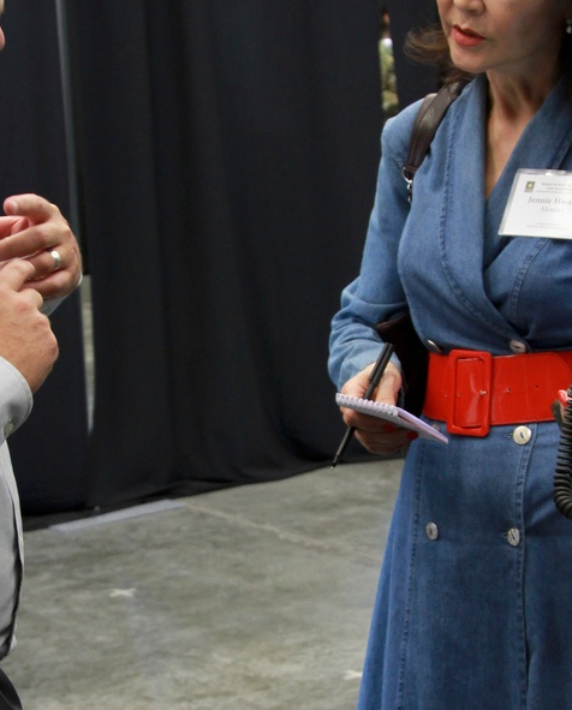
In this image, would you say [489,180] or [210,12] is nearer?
[489,180]

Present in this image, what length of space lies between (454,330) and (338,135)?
3.70m

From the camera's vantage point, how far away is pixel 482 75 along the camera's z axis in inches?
82.1

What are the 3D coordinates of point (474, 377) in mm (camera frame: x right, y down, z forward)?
(226, 28, 1937)

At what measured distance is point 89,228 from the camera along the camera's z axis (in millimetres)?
5114

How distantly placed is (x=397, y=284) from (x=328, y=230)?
138 inches

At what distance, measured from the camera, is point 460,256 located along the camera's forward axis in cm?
192

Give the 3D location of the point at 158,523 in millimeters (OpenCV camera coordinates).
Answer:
(-404, 531, 4985)

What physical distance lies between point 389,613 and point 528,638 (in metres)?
0.20

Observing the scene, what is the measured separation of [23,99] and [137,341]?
873 mm

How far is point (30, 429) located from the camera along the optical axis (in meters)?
5.00

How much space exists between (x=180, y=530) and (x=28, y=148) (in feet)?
4.19

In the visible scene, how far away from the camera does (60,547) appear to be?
4777 millimetres

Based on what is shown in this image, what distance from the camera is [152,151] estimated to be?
5.16m

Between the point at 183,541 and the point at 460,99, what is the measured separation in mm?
2917

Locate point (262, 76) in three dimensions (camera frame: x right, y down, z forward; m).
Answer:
(-0.08, -0.95, 5.44)

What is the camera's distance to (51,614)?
13.7 feet

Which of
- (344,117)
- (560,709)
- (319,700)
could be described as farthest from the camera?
(344,117)

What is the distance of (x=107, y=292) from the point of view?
5166 mm

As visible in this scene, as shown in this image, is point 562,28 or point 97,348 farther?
point 97,348

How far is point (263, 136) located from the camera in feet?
17.9

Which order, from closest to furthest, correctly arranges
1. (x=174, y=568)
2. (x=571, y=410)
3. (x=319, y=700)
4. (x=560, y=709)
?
1. (x=571, y=410)
2. (x=560, y=709)
3. (x=319, y=700)
4. (x=174, y=568)

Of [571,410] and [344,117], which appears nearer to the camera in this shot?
[571,410]
